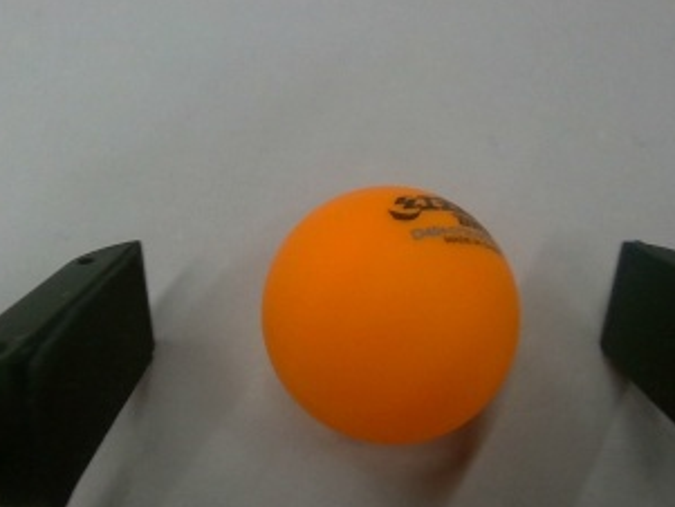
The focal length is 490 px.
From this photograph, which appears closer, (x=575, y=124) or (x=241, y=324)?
(x=241, y=324)

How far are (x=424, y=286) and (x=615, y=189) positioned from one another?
76mm

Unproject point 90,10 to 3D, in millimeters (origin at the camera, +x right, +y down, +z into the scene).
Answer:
(-71, -70, 137)

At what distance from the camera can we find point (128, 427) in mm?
90

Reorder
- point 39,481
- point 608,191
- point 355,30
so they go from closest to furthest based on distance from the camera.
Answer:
1. point 39,481
2. point 608,191
3. point 355,30

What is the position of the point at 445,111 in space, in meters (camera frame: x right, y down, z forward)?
(0.027, -0.036, 0.122)

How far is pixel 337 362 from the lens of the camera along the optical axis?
0.07 m

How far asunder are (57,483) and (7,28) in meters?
0.13

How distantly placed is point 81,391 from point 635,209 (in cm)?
11.5

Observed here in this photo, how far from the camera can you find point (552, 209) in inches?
4.35

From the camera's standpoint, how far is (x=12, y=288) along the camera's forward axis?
10.1 centimetres

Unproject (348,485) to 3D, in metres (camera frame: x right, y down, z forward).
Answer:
(0.002, 0.041, 0.086)

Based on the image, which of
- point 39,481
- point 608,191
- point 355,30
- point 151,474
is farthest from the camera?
point 355,30

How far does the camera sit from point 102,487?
0.09 m

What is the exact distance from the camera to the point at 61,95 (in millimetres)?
123

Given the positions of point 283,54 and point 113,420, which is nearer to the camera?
point 113,420

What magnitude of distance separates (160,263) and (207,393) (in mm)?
30

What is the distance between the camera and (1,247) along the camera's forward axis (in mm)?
105

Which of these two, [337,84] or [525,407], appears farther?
[337,84]

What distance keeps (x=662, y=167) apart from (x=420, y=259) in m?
0.09

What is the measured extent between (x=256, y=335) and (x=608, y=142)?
0.10 m

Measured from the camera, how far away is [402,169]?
11.5 centimetres

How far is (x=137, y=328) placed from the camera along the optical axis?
81 mm
